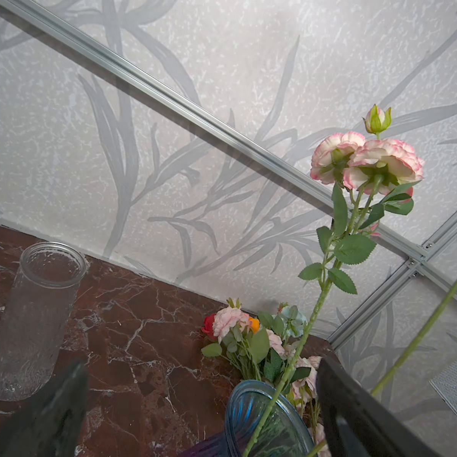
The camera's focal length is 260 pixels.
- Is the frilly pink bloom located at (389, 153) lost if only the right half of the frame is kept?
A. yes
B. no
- B. no
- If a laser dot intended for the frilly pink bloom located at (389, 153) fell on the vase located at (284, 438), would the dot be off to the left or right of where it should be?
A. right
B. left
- B. left
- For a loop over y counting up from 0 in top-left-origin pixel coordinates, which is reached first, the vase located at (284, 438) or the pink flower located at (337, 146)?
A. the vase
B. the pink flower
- B. the pink flower
